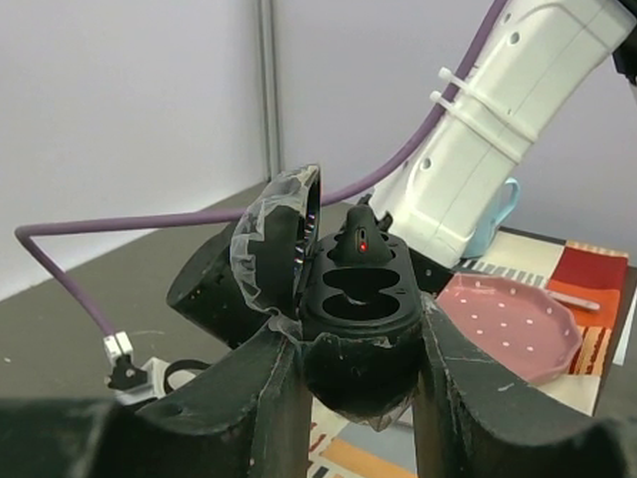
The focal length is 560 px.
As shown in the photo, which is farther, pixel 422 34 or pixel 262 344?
pixel 422 34

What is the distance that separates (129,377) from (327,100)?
68.2 cm

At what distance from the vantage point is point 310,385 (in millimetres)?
108

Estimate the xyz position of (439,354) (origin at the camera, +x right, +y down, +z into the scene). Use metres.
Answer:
(0.022, 0.021, 0.099)

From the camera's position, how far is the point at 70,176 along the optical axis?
0.770 metres

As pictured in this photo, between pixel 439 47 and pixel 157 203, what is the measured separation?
499 mm

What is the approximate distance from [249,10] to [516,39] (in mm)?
753

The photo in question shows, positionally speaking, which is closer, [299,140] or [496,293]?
[496,293]

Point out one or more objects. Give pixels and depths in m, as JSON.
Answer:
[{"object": "black charging case", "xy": [359, 308], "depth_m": 0.112}]

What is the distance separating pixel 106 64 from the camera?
77.2 cm

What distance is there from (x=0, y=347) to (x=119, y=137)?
1.094 feet

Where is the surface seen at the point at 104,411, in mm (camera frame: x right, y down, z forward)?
(-14, 11, 38)

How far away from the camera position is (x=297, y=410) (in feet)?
0.333

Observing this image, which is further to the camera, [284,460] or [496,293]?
[496,293]

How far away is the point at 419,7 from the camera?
0.825 metres

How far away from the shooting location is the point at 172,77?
0.865m

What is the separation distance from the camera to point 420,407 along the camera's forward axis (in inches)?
4.08

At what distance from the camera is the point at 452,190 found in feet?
1.066
